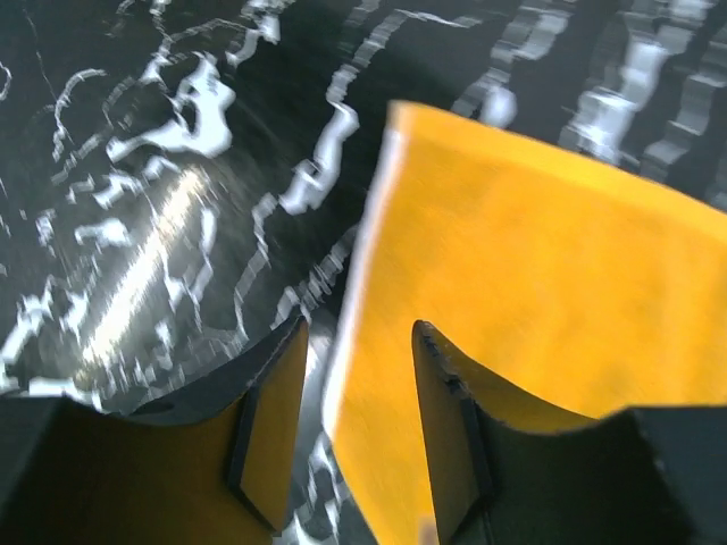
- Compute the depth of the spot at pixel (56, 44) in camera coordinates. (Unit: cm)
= 17.1
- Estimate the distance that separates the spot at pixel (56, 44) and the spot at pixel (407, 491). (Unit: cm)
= 25.0
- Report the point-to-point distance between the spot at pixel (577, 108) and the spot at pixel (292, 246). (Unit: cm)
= 15.1
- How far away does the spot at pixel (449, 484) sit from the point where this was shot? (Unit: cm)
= 9.2
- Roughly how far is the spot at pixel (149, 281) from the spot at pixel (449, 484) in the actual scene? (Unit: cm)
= 15.6
